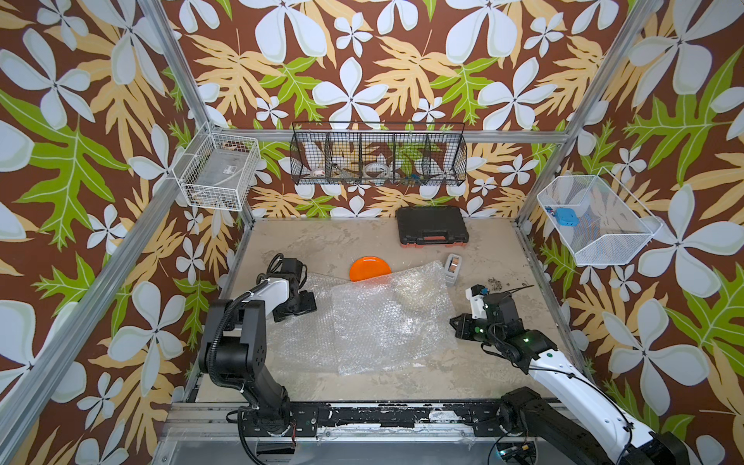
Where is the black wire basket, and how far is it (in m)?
(328, 154), 0.983 m
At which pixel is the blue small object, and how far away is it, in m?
(568, 216), 0.874 m
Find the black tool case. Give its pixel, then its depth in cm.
(421, 226), 120.8 cm
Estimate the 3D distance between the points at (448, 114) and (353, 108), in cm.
30.4
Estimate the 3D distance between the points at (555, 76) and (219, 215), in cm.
117.8
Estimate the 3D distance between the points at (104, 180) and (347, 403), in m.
0.771
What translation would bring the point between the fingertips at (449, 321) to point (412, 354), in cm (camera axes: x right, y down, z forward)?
-10.8, 9.7, -0.2
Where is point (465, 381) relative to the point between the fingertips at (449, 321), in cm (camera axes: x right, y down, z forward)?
4.5, 17.4, -0.9
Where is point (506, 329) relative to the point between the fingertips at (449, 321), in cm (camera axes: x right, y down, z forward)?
6.9, -3.5, -20.8
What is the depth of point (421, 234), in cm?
110.1
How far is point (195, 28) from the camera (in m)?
0.735
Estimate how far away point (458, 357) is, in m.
0.862
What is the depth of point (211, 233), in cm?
98.7
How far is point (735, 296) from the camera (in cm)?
51.7
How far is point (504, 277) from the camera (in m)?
1.047
